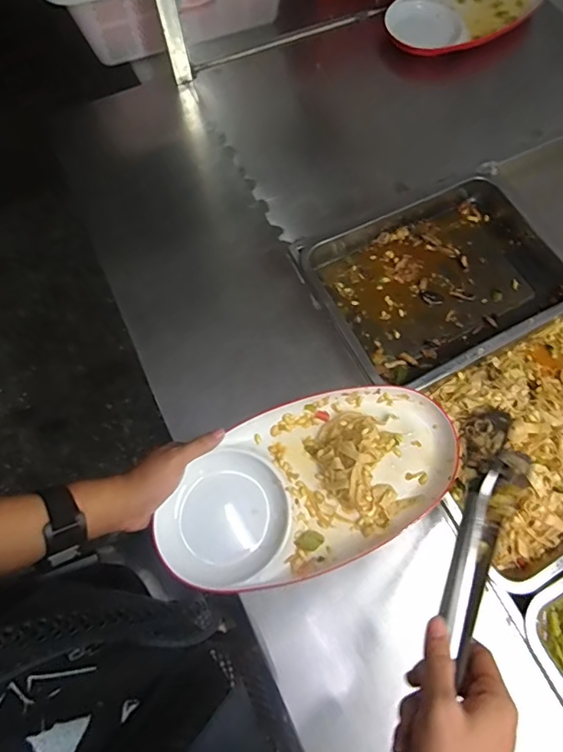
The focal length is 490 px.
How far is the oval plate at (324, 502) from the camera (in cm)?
55.1
